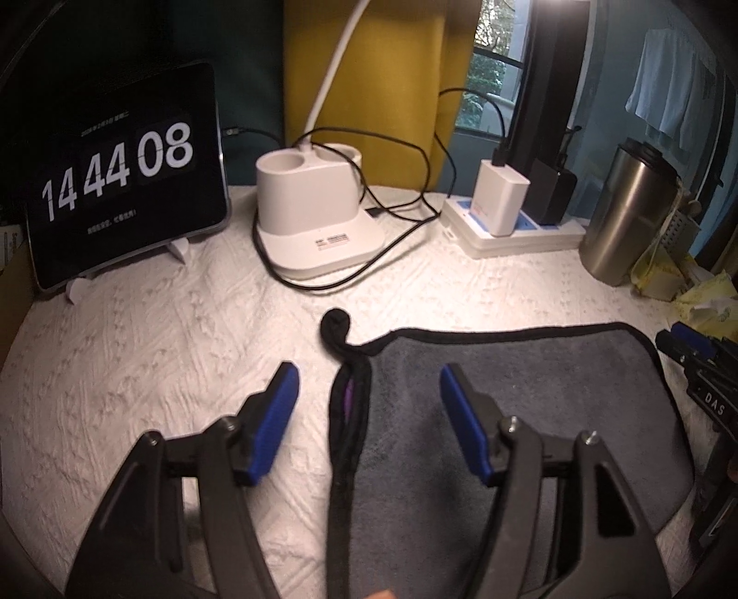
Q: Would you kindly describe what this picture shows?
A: A gripper with blue-padded jaws reaches over a table with a white textured cover, where there is a grey cloth with black edging, a tablet showing a clock, a white lamp, a power strip and a metal tumbler.
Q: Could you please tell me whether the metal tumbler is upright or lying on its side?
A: Upright
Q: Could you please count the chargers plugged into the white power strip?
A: There are two chargers plugged in.
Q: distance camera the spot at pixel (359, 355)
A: 6.3 inches or so.
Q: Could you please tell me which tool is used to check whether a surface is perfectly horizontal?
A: A spirit level
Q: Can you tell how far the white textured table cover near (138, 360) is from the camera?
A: Maybe 5.8 inches.
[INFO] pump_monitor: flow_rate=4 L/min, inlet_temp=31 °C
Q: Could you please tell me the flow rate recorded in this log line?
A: 4 L/min
